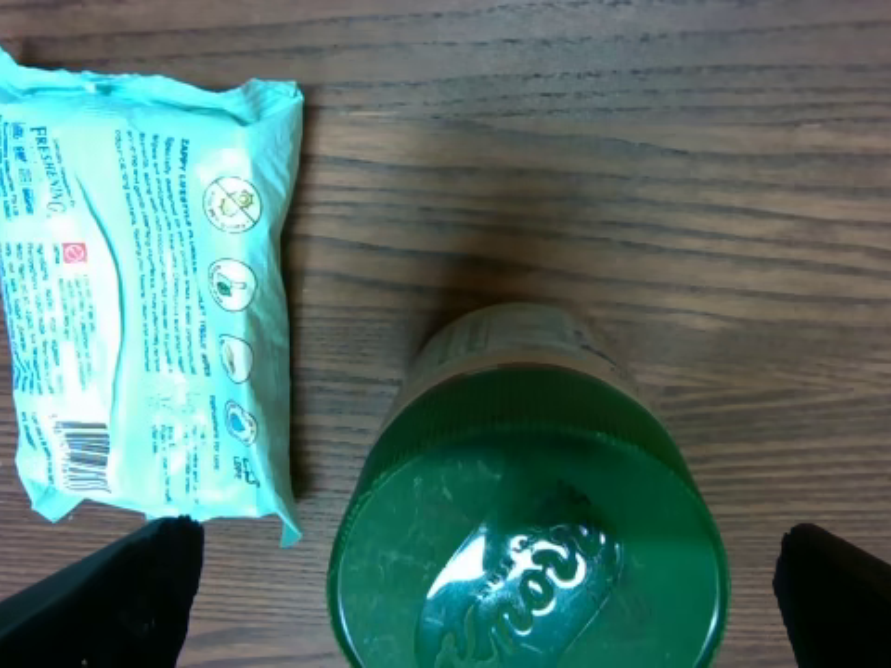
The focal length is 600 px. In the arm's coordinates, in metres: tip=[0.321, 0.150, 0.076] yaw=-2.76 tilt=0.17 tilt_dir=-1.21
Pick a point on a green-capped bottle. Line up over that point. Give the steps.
Green-capped bottle: pixel (526, 501)
Where the gripper would land: (491, 552)
Error right in the image ≈ 0.004 m
Error up in the image ≈ 0.011 m
Image right, in the arm's axes = (cos(yaw), sin(yaw)) = (cos(-2.76), sin(-2.76)) = (-0.928, -0.372)
Image up, in the arm's axes = (-sin(yaw), cos(yaw)) = (0.372, -0.928)
Move = error right * image right + error up * image up = 0.004 * (-0.928, -0.372) + 0.011 * (0.372, -0.928) = (0.000, -0.012) m
Target = tip + move = (0.321, 0.150) + (0.000, -0.012) = (0.321, 0.138) m
Distance to move = sqrt(0.000^2 + (-0.012)^2) = 0.012 m
Already lined up (within 0.02 m)? 0.012 < 0.02, so yes
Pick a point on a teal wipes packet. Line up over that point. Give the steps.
Teal wipes packet: pixel (145, 279)
Where the gripper would land: (491, 552)
Error right in the image ≈ -0.086 m
Error up in the image ≈ 0.031 m
Image right, in the arm's axes = (cos(yaw), sin(yaw)) = (cos(-2.76), sin(-2.76)) = (-0.928, -0.372)
Image up, in the arm's axes = (-sin(yaw), cos(yaw)) = (0.372, -0.928)
Move = error right * image right + error up * image up = -0.086 * (-0.928, -0.372) + 0.031 * (0.372, -0.928) = (0.091, 0.003) m
Target = tip + move = (0.321, 0.150) + (0.091, 0.003) = (0.412, 0.153) m
Distance to move = sqrt(0.091^2 + 0.003^2) = 0.091 m
Already lined up (within 0.02 m)? 0.091 >= 0.02, so no
